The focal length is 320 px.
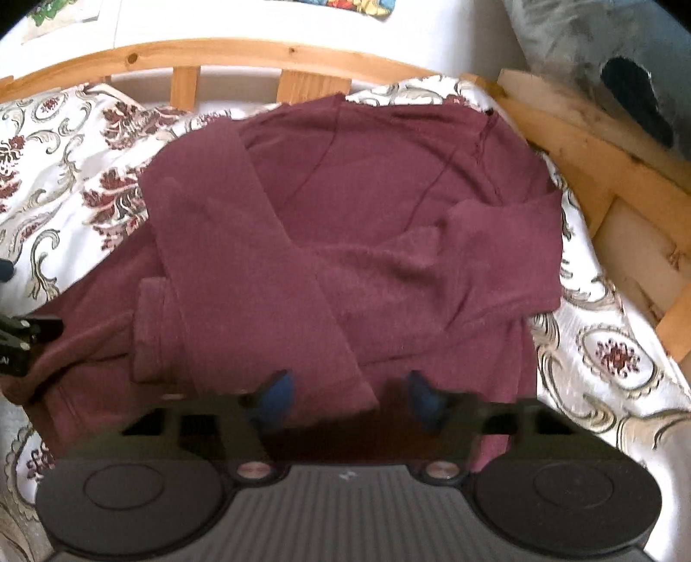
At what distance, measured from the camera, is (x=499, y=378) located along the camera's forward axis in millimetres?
169

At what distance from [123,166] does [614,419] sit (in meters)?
0.527

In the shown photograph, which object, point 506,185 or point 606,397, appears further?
point 506,185

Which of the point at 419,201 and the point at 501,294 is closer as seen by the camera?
the point at 501,294

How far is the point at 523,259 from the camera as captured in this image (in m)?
0.243

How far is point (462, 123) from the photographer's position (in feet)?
1.097

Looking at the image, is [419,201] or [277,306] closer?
[277,306]

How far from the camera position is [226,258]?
0.216 metres

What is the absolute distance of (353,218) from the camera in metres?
0.280

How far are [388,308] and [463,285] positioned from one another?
0.056m

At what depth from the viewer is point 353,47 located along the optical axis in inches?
18.06

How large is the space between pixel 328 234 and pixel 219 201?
103 millimetres

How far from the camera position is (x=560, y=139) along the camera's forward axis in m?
0.335

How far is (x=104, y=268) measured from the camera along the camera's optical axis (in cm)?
22.3

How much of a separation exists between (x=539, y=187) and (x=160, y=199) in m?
0.419

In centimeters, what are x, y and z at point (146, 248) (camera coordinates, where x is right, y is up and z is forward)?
(-17.9, 4.7, 23.9)

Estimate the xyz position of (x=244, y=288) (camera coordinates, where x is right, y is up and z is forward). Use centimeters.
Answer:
(-6.9, 0.9, 20.1)
